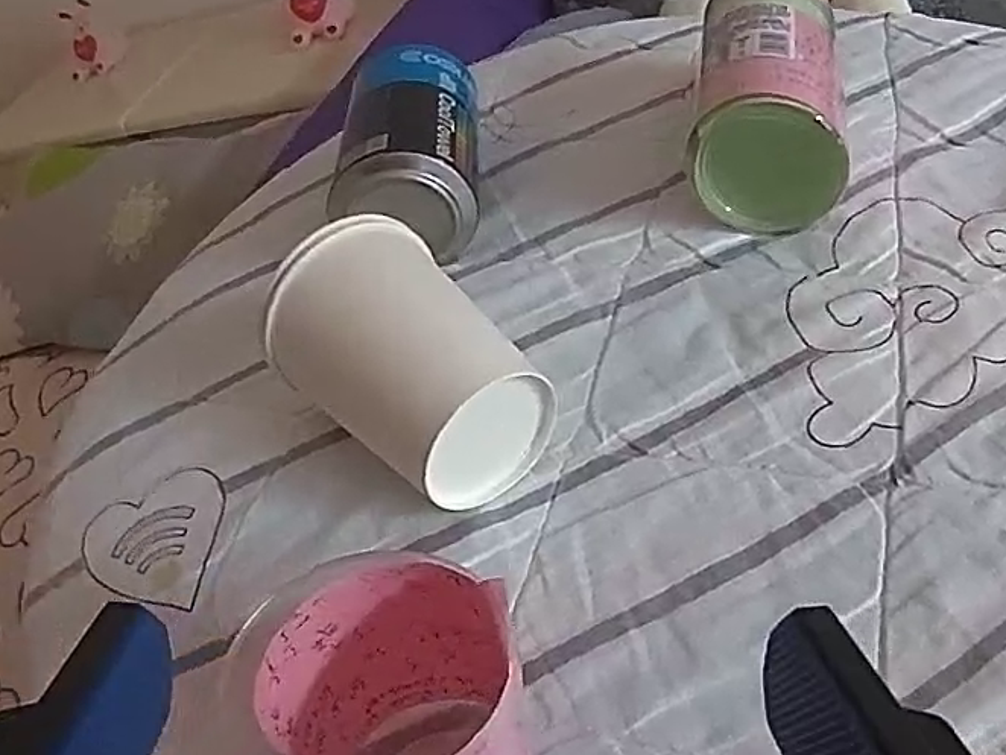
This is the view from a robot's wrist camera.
Fingers open to 3 cm. Is the white paper cup near <366, 327> narrow enough for them? Answer yes or no.
no

Looking from the pink plastic cup near <391, 676> in the image, is the white paper cup near <366, 327> up or down?
up

